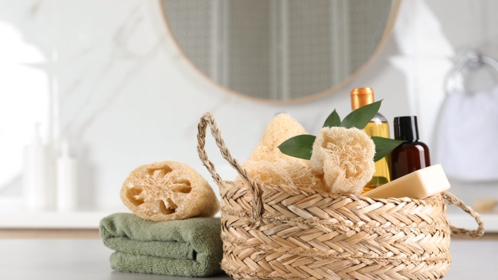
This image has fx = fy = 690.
Comparing the woven wicker basket with the amber glass bottle at pixel [373, 131], the nearer to the camera is the woven wicker basket.
Lengthwise, the blurred soap dispenser at pixel [36, 174] comes in at around 8.4 in.
The estimated depth of the blurred soap dispenser at pixel [36, 174] from the camera is 67.0 in.
At full length, the woven wicker basket measures close to 9.5 in.
Judging from the image, the green leafy sprig is about 5.0 in long.
The blurred soap dispenser at pixel [36, 174] measures 2.3 in across.
